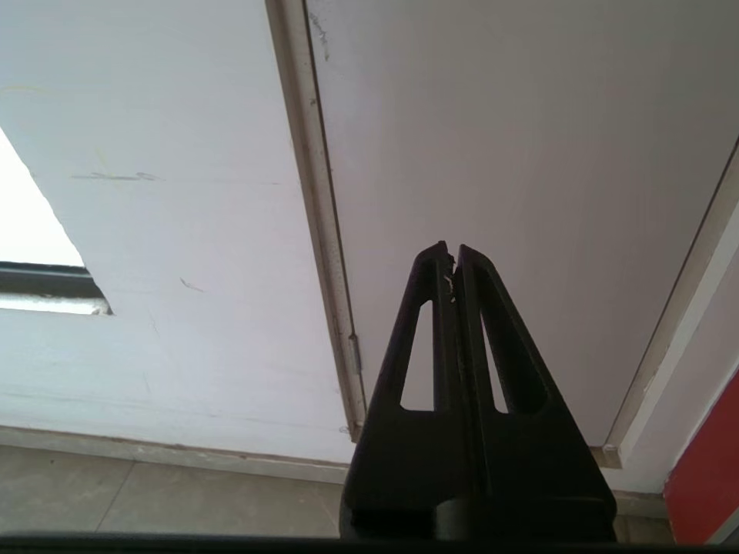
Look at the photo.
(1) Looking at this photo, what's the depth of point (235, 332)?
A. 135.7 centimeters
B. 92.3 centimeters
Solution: B
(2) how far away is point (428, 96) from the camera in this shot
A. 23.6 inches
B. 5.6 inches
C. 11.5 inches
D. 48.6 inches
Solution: A
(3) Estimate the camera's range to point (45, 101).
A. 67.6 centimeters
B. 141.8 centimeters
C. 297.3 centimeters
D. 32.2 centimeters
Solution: A
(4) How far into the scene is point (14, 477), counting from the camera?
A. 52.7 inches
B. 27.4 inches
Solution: A
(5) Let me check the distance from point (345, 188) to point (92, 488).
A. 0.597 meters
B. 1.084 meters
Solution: B
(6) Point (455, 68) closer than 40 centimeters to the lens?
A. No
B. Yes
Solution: A
